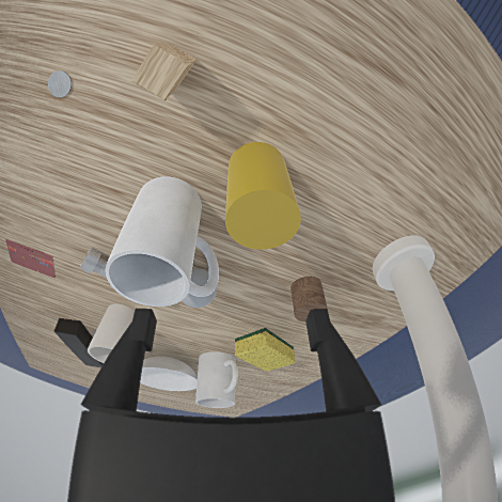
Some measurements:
tcp to the spot at 439,310 along the approach axis, how far
Measure in centimetres.
5.9
How far left or right of the fingertips is the spot at 439,310, in centimetres?
22.5 right
sideways offset the block @ 163,69 vs gripper
Measure in centimetres.
4.4 left
How deep is the cylinder @ 260,198 relative to the fingertips, in the gripper's pointing direction, in centimetres?
8.3
